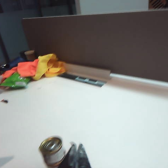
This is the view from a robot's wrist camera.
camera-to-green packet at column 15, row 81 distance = 93 centimeters.
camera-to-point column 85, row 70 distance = 97 centimeters.
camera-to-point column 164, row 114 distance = 57 centimeters.
